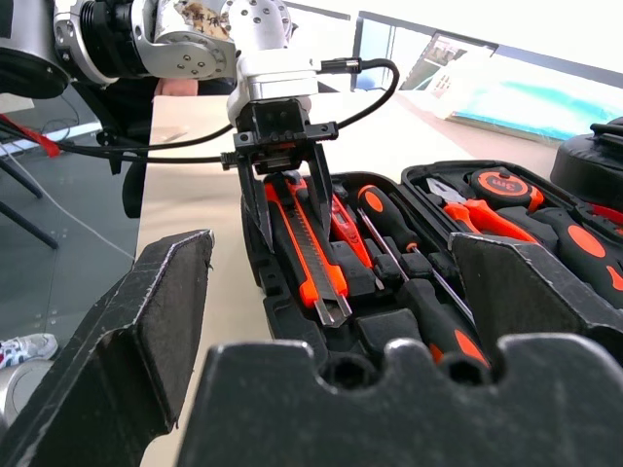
Measure the point at (282,438) to the point at (485,91), straight line. [cm] Roughly is fine.
Roughly 72 centimetres.
ok so the point at (164,374) and the point at (485,91), which one is further away from the camera in this shot
The point at (485,91) is further away.
How far is the point at (348,348) to the point at (409,418) in cm? Roughly is fine.
Roughly 17 centimetres.
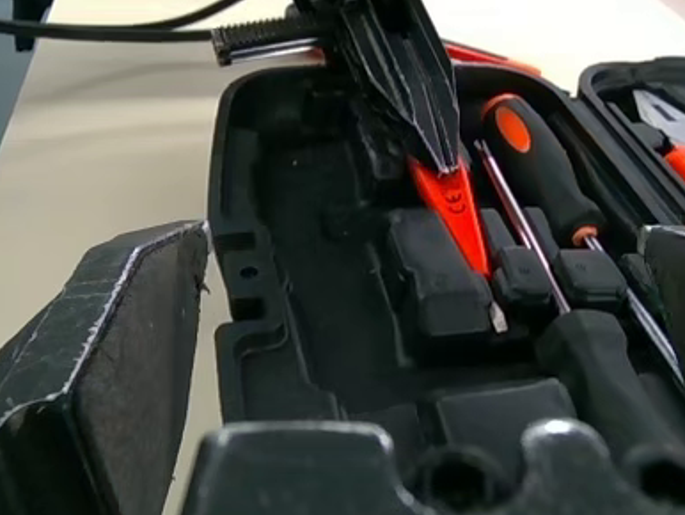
Measure the point at (504,249) to the point at (662,38), straight line. [cm] Roughly is fine.
Roughly 29 centimetres.
ok so the point at (428,409) and the point at (662,38), which one is further away from the camera in this shot
The point at (662,38) is further away.
How far is the point at (428,409) to the point at (657,222) in cm? Roughly is fine.
Roughly 10 centimetres.
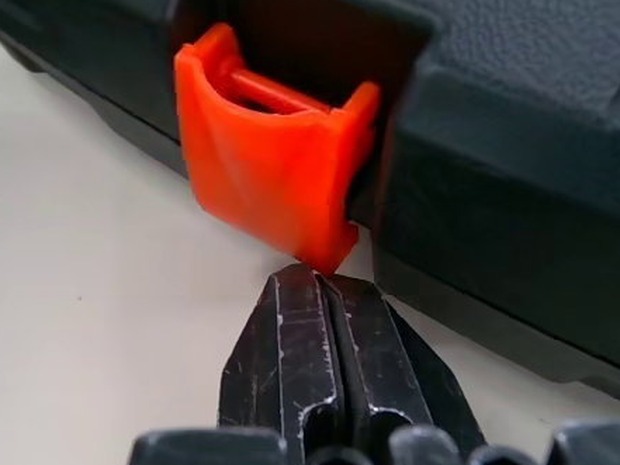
Measure the point at (131,73) to the point at (58,106), straight line. [cm] Roughly is fine.
Roughly 7 centimetres.
ok so the point at (241,165) and the point at (125,316), which one is further away from the camera in this shot
The point at (125,316) is further away.
How far is the point at (274,253) to the point at (125,316) in cm? Roughly is fine.
Roughly 3 centimetres.
